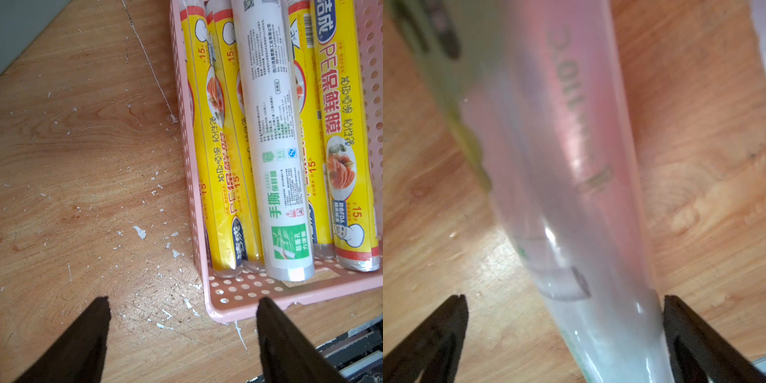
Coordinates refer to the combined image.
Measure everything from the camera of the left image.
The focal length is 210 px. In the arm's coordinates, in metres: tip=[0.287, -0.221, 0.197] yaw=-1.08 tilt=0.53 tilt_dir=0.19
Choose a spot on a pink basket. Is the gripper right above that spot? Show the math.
Pink basket: pixel (245, 306)
Spot straight below the gripper: (155, 233)
Gap right in the image ≈ 0.082 m
Gap up in the image ≈ -0.055 m
Image right, in the arm's axes = (cos(yaw), sin(yaw)) = (cos(-1.08), sin(-1.08)) = (0.471, -0.882)
Image up, in the arm's axes = (-sin(yaw), cos(yaw)) = (0.882, 0.471)
Move = gap right × image right + gap up × image up = 0.082 × (0.471, -0.882) + (-0.055) × (0.882, 0.471) = (-0.010, -0.098) m
Target = tip + move = (0.287, -0.221) + (-0.010, -0.098) = (0.277, -0.319) m
Length of the move = √((-0.010)² + (-0.098)²) = 0.099 m
Lined up (within 0.02 m)? 0.099 ≥ 0.02, so no
